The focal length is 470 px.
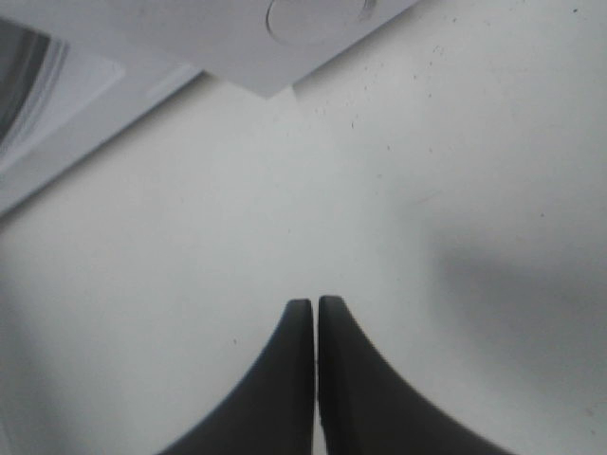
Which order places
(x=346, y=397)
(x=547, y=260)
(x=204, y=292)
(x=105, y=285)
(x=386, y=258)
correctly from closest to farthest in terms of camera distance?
(x=346, y=397), (x=547, y=260), (x=386, y=258), (x=204, y=292), (x=105, y=285)

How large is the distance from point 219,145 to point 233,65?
6.5 cm

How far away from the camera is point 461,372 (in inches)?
6.36

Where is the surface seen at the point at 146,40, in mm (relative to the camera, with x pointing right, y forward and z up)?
(-49, 150, 53)

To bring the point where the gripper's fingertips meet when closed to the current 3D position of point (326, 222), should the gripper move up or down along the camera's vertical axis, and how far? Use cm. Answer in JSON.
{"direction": "up", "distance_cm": 2.6}

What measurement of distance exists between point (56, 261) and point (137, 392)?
10.3cm

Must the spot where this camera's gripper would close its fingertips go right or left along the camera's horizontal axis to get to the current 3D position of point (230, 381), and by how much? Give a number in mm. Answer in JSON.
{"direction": "left", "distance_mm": 32}

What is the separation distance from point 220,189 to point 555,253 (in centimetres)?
14.3

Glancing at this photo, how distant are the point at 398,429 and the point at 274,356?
28mm

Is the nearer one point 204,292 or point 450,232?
point 450,232

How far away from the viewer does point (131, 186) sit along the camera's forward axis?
259 millimetres

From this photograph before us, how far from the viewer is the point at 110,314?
0.854ft

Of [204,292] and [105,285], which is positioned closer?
[204,292]

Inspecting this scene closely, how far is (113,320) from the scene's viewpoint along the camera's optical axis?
10.17 inches

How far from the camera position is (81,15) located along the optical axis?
5.33 inches

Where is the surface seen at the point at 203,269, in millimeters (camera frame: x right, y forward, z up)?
(-47, 225, -28)

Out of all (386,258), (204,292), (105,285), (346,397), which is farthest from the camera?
(105,285)

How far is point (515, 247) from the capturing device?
0.16 meters

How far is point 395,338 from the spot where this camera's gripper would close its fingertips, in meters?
0.07

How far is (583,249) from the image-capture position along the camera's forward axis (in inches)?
5.87

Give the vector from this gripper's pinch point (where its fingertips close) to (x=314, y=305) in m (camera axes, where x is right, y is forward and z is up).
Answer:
(0.004, 0.071, -0.007)

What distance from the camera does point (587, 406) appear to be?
143mm

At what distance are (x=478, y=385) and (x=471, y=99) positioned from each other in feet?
0.33

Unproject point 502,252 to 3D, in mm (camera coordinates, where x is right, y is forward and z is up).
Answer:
(67, 161, -14)

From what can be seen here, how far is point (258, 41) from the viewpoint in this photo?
16.1 cm

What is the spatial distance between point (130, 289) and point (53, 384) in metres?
0.09

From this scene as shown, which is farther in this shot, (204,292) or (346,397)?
(204,292)
